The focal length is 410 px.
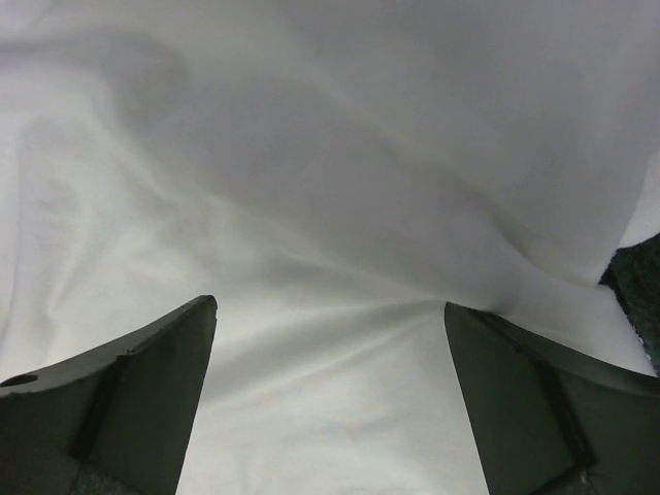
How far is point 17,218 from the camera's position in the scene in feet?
0.572

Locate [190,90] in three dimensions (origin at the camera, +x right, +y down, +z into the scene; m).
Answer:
(-0.045, -0.051, 0.126)

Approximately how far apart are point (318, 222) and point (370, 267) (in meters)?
0.025

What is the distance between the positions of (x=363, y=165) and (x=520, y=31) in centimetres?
5.5

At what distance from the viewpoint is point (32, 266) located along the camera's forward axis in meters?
0.191

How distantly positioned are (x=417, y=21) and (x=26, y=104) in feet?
0.444

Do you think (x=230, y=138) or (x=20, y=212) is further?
(x=20, y=212)

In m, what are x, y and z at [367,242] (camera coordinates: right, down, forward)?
(0.012, -0.003, 0.140)

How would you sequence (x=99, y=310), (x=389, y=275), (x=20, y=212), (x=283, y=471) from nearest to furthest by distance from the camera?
(x=389, y=275)
(x=20, y=212)
(x=99, y=310)
(x=283, y=471)

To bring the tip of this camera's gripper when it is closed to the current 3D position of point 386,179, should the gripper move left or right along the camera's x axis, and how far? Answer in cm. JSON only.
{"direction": "right", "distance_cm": 1.9}

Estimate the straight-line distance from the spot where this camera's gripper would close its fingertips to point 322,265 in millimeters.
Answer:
16

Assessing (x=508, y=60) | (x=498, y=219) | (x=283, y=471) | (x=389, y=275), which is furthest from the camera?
(x=283, y=471)

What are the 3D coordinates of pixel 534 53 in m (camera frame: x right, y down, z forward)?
(0.051, -0.051, 0.102)

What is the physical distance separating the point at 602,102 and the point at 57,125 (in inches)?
6.87

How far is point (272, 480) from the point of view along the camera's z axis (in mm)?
270

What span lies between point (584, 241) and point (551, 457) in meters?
0.073

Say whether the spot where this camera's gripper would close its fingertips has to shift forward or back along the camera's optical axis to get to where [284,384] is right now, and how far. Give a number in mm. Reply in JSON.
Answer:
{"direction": "forward", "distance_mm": 55}

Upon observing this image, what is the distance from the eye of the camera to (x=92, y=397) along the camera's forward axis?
74mm

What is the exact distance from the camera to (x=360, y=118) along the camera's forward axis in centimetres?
12.1

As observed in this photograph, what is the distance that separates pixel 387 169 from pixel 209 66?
0.204 ft

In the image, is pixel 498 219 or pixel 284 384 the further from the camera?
pixel 284 384

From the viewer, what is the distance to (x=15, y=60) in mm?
132

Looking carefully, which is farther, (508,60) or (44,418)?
(508,60)

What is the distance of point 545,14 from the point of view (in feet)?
0.320

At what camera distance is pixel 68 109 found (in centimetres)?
13.8

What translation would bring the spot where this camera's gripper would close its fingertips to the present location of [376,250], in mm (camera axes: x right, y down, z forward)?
(17, -20, -8)

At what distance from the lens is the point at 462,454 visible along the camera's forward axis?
210 mm
